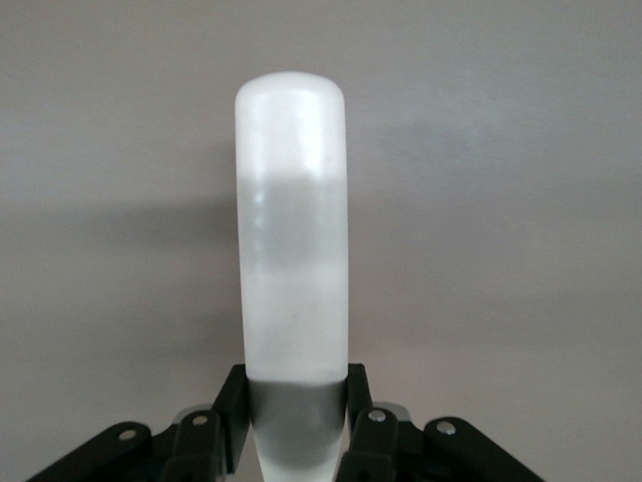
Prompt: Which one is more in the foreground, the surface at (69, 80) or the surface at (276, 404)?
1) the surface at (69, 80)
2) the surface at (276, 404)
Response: 2

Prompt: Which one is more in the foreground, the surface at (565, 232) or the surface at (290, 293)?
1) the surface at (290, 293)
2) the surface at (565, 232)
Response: 1

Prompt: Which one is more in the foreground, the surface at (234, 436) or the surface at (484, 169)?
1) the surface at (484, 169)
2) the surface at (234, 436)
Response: 2

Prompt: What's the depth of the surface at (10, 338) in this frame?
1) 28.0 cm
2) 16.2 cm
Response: 1

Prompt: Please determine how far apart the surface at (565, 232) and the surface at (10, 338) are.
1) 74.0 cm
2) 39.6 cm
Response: 2

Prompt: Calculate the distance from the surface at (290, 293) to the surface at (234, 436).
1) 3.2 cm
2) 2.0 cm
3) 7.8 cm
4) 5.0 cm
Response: 4

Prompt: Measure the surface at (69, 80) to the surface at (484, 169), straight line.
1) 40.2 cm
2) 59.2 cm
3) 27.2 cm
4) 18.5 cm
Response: 3

